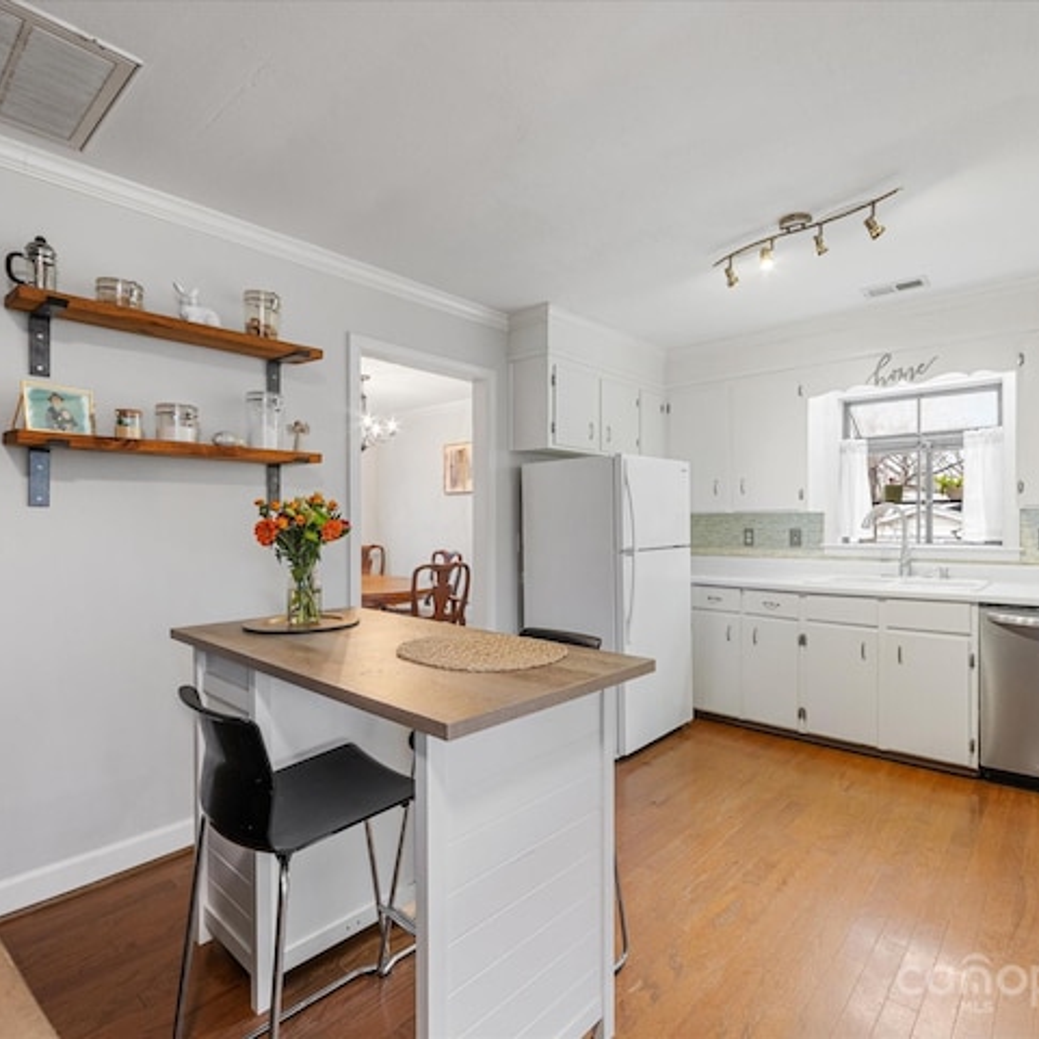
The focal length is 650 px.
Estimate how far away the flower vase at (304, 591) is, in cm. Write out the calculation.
Endpoints: (303, 567), (304, 626)
Real size ≈ 18.1 cm
Size in pixels = sqrt((304 - 303)^2 + (626 - 567)^2) = 59 px
Distance from the camera = focal length * real size / size in pixels = 650 * 18.1 / 59 = 199.4 cm
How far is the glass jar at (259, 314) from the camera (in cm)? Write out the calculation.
Endpoints: (261, 289), (261, 337)
Real size ≈ 19.0 cm
Size in pixels = 337 - 289 = 48 px
Distance from the camera = focal length * real size / size in pixels = 650 * 19.0 / 48 = 257.3 cm
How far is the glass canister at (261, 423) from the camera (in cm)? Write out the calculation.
Endpoints: (263, 390), (263, 448)
Real size ≈ 23.6 cm
Size in pixels = 448 - 390 = 58 px
Distance from the camera = focal length * real size / size in pixels = 650 * 23.6 / 58 = 264.5 cm
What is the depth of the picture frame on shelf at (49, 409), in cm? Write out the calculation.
Endpoints: (17, 403), (94, 413)
Real size ≈ 25.6 cm
Size in pixels = sqrt((94 - 17)^2 + (413 - 403)^2) = 78 px
Distance from the camera = focal length * real size / size in pixels = 650 * 25.6 / 78 = 213.3 cm
